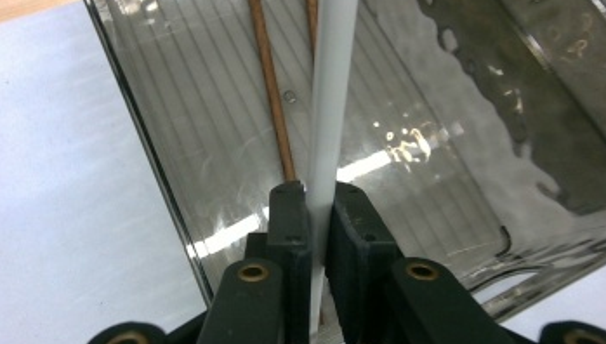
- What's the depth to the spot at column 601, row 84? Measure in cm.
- Approximately 17.3 centimetres.
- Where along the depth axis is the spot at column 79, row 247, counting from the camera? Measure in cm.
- Approximately 17.9 centimetres.
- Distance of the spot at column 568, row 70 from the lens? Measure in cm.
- Approximately 18.1 centimetres.
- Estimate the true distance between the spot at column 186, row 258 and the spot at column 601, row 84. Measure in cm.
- Approximately 20.5 centimetres.
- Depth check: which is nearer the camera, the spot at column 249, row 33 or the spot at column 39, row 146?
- The spot at column 39, row 146.
